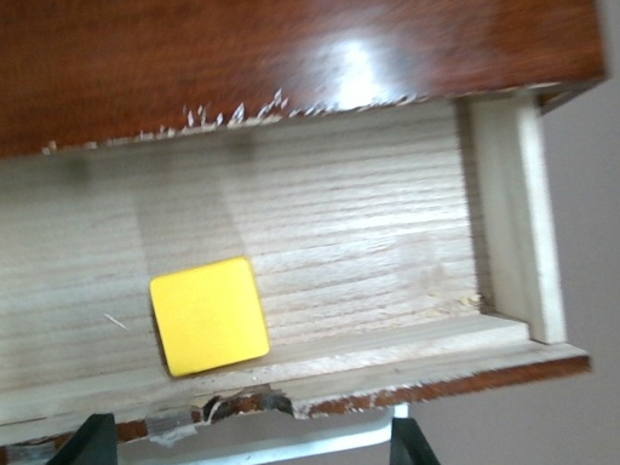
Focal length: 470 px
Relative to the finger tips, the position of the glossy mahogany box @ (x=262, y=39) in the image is higher.
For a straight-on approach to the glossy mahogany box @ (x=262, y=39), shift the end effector 1 mm right and 143 mm up.
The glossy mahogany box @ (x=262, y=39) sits 183 mm from the camera.
